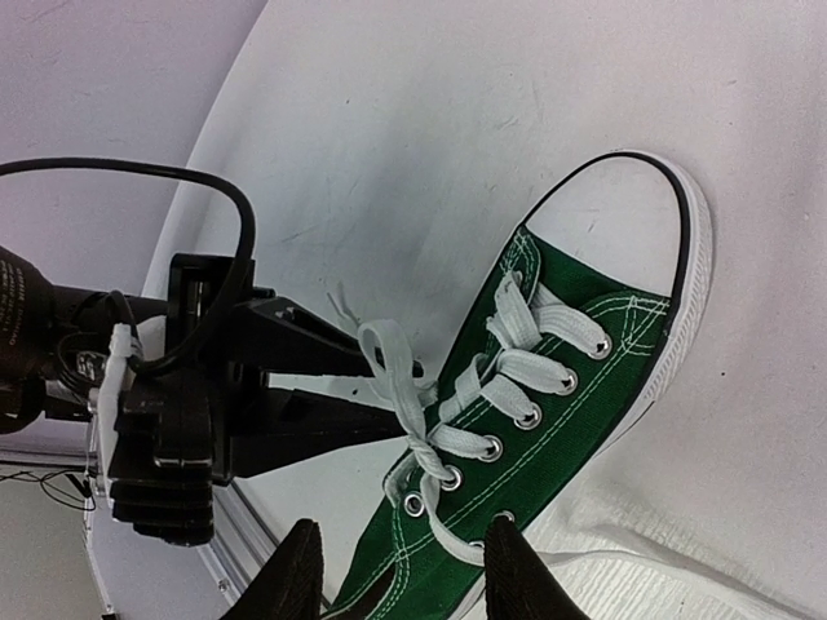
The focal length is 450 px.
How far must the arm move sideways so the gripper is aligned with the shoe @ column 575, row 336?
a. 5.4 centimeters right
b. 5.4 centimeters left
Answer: a
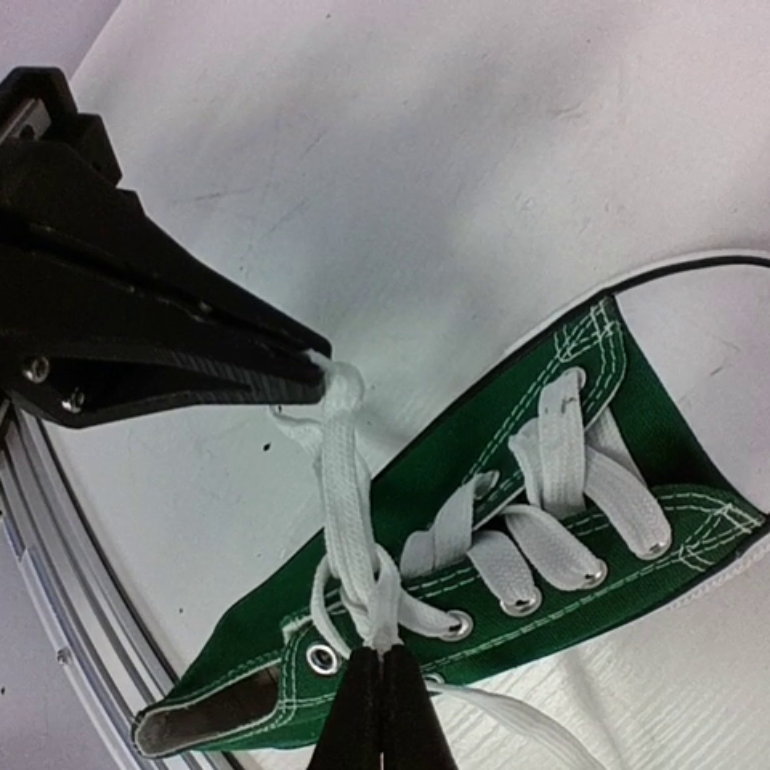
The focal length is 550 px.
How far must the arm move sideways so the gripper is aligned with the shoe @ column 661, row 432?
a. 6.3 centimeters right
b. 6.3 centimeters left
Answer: a
